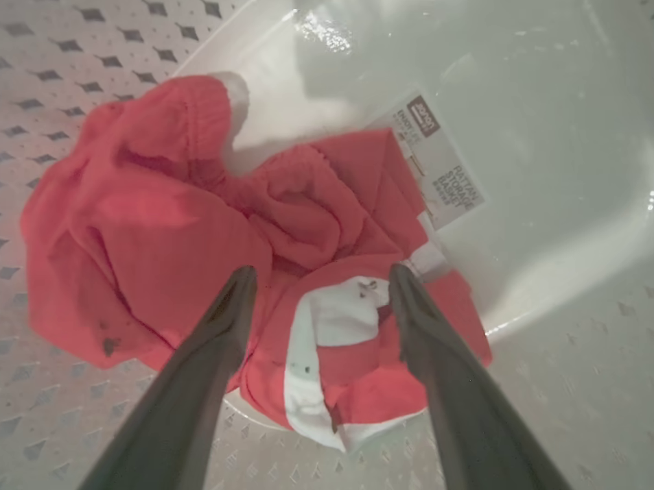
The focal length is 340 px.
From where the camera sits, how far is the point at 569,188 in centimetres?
14.8

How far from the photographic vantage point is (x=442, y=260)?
0.554 ft

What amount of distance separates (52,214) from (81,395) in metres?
0.10

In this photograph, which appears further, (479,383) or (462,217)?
(462,217)

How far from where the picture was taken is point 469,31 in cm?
13.6

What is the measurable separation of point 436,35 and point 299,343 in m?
0.15

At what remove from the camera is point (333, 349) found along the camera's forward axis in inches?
5.95

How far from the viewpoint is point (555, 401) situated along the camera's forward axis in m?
0.15

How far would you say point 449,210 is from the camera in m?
0.17

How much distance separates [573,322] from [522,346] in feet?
0.09

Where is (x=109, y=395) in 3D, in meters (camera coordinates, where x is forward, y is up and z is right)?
(0.179, -0.079, -0.115)

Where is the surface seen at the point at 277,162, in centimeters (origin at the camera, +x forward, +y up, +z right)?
(15.2, 3.7, -2.2)

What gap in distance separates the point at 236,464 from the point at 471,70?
0.814 feet

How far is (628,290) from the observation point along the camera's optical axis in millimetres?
150

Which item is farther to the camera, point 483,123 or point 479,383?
point 483,123

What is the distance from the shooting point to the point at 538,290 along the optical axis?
0.17 meters

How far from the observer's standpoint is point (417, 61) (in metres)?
0.15

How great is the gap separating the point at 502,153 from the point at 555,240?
5.0 cm

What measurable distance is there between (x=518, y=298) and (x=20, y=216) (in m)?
0.23

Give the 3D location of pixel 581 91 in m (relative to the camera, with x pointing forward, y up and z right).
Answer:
(0.129, 0.062, 0.102)
